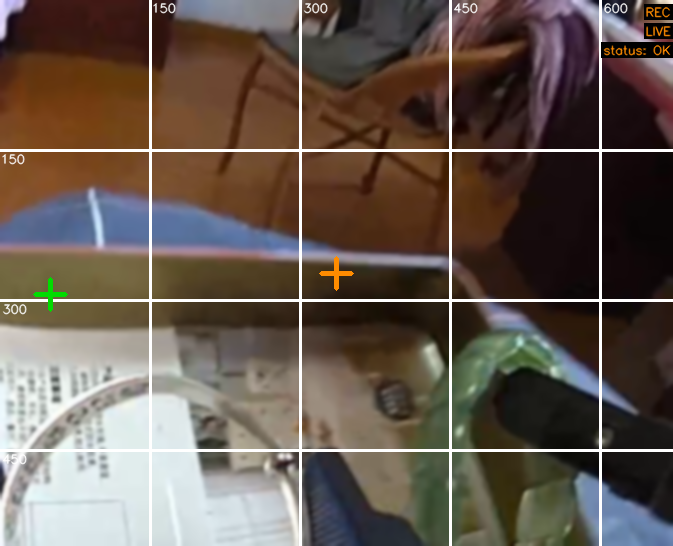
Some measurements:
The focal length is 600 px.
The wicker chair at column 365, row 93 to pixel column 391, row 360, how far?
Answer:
84.4 centimetres
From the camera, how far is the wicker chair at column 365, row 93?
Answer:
102.1 centimetres
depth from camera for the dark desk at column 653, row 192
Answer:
138.1 centimetres
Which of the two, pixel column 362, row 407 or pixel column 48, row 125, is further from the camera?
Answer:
Pixel column 48, row 125
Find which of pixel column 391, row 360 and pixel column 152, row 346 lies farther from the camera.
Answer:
Pixel column 391, row 360
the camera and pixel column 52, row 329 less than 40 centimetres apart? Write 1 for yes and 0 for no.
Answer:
1
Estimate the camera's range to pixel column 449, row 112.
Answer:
111.2 centimetres
